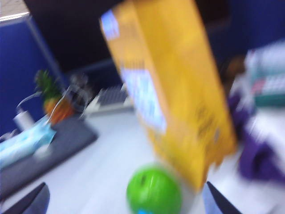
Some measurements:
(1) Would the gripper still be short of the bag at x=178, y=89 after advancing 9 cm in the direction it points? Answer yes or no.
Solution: Yes
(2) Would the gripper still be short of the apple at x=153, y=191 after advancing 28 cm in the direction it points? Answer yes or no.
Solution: No
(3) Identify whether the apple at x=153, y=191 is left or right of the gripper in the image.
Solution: right
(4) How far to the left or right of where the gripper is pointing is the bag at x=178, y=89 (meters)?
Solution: 0.051 to the right
